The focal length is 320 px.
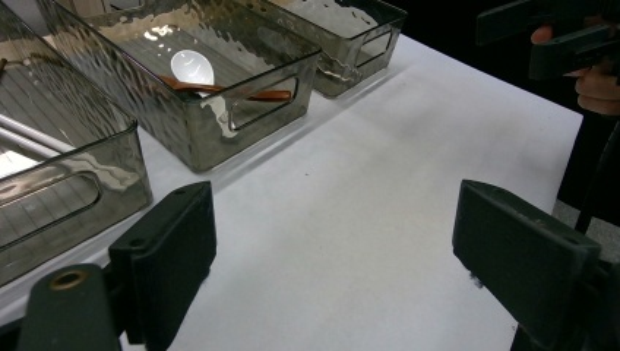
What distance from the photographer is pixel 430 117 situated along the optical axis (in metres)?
0.40

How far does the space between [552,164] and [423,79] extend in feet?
0.65

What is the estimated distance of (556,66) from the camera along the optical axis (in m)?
0.20

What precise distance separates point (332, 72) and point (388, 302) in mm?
254

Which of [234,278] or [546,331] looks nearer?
[546,331]

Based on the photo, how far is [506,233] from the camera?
7.3cm

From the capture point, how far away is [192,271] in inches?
3.30

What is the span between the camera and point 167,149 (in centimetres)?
28.7

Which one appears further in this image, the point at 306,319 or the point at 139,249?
the point at 306,319

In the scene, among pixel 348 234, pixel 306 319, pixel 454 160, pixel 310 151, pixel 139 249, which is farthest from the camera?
pixel 454 160

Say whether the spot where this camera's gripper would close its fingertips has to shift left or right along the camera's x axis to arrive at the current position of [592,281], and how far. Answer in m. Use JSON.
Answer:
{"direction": "right", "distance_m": 0.043}

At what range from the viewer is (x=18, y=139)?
254mm

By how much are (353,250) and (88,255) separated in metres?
0.19

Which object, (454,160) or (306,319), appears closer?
(306,319)

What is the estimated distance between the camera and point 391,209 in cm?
28.5

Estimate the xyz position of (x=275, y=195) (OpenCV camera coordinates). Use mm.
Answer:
(-29, 17, 274)

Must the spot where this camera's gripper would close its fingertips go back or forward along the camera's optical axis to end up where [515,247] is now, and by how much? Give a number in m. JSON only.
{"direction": "back", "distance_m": 0.043}

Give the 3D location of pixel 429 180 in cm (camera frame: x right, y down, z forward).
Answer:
(12.1, 0.5, 32.0)

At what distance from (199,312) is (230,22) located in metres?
0.32

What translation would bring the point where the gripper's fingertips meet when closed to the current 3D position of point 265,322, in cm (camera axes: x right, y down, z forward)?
(-3.8, 8.6, 8.9)

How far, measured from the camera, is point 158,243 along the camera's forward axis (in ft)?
0.22

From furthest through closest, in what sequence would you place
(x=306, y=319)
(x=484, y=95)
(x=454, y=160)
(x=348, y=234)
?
1. (x=484, y=95)
2. (x=454, y=160)
3. (x=348, y=234)
4. (x=306, y=319)

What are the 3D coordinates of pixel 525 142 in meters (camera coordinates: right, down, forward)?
(0.275, -0.042, 0.401)

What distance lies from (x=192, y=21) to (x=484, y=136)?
0.41 m

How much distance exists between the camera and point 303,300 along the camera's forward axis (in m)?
0.22

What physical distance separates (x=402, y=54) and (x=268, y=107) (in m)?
0.29

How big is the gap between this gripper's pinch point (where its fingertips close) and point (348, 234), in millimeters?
153
